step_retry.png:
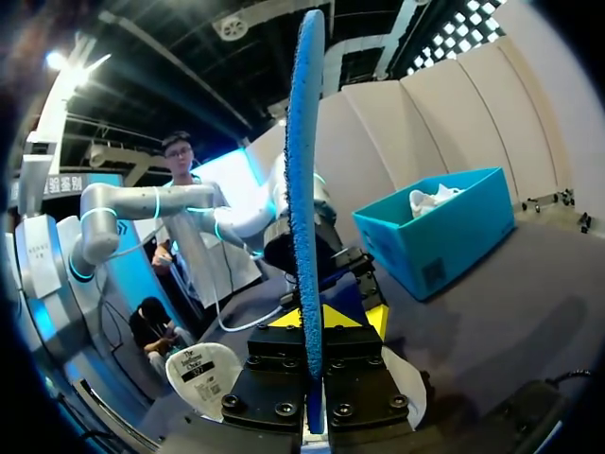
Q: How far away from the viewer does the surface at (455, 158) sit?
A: 5.4 feet
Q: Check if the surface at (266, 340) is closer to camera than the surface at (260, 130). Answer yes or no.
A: yes
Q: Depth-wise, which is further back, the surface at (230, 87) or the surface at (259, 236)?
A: the surface at (230, 87)
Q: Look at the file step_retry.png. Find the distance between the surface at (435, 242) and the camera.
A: 0.9 feet
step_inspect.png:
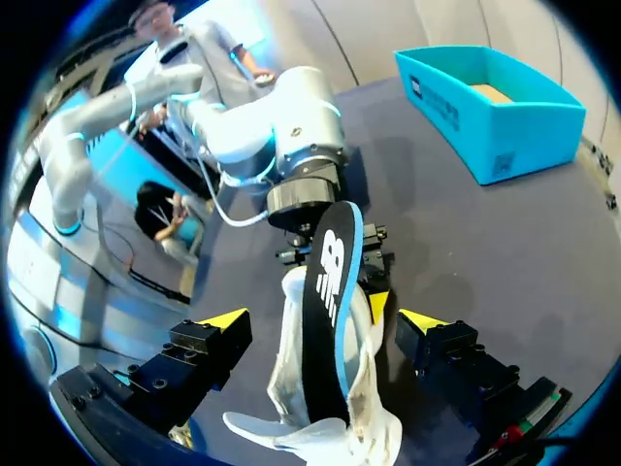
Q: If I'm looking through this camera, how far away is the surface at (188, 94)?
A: 1.2 feet
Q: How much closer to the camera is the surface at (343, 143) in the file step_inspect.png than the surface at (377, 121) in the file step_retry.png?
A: 4.4 feet
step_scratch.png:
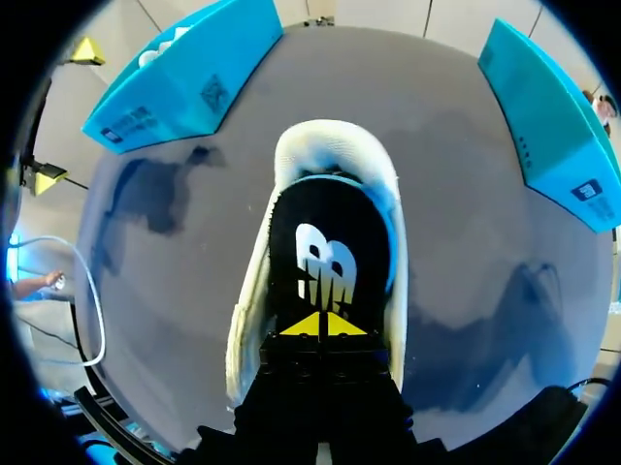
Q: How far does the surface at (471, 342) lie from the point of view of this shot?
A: 0.5 feet
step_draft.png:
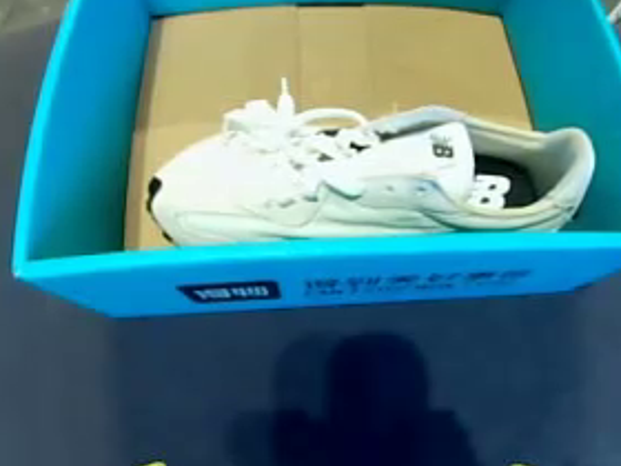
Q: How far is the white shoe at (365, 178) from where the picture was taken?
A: 0.8 feet
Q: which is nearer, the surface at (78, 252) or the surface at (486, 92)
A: the surface at (78, 252)
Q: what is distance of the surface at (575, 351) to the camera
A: 1.1 feet
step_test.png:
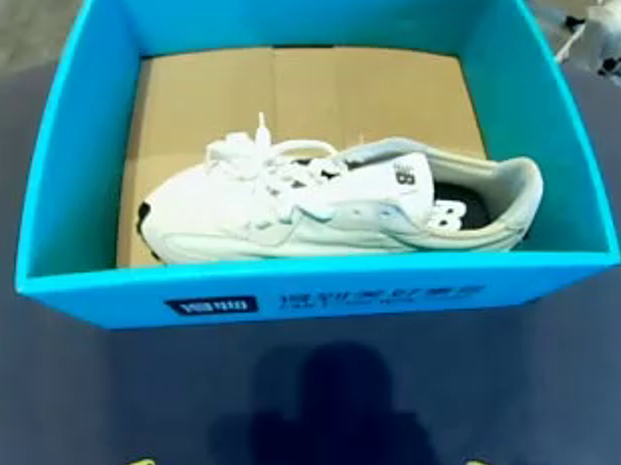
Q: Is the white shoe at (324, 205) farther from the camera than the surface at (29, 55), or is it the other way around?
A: the surface at (29, 55)
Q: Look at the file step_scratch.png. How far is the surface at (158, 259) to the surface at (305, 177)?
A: 0.8 feet
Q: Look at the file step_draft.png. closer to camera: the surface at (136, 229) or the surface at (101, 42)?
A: the surface at (101, 42)
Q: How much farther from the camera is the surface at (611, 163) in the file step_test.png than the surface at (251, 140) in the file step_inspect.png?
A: 0.6 feet
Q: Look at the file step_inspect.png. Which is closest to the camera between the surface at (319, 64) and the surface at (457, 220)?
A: the surface at (457, 220)
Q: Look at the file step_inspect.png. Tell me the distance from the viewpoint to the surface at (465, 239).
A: 0.7 feet
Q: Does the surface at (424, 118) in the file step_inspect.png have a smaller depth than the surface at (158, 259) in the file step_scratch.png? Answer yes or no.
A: no
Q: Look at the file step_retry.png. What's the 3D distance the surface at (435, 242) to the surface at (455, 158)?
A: 6.7 feet
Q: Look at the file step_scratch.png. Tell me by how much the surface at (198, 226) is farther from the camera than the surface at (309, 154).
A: 0.4 feet
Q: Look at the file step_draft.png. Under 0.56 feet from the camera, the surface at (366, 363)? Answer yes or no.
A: no
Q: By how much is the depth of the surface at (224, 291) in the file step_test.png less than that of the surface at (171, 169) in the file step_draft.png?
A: 0.2 feet
